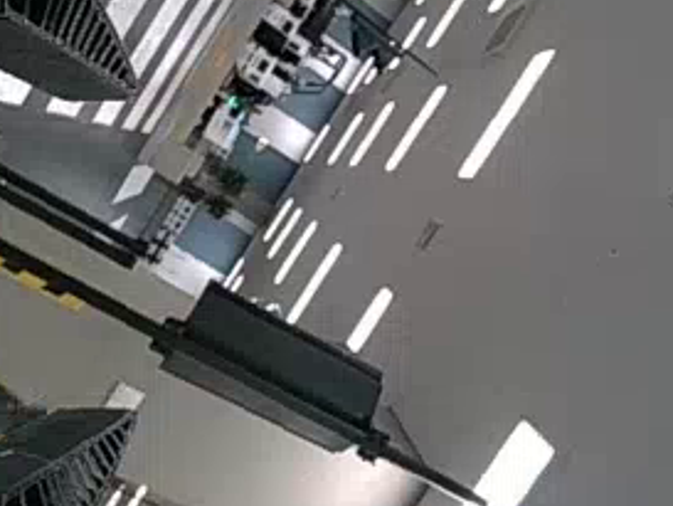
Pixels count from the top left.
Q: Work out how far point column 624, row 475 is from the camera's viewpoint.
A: 185.4 cm
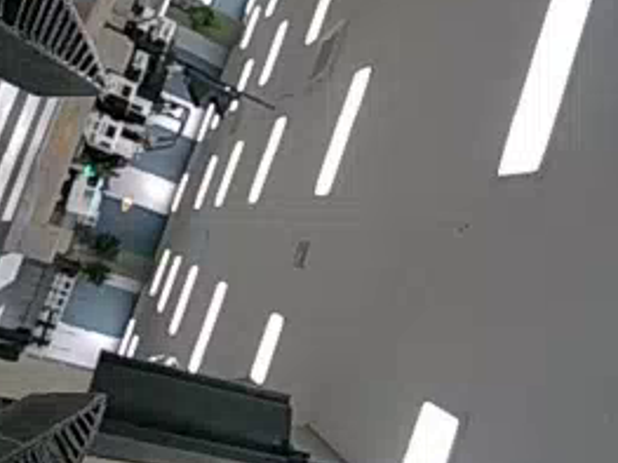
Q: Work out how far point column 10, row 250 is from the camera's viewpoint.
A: 603.9 cm
